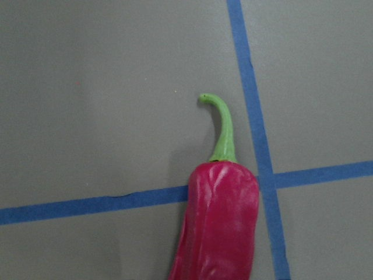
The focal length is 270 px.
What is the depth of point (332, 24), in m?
0.19
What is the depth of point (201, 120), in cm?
18.0
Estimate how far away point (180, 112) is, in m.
0.18
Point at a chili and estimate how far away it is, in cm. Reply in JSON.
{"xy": [218, 228], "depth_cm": 14.0}
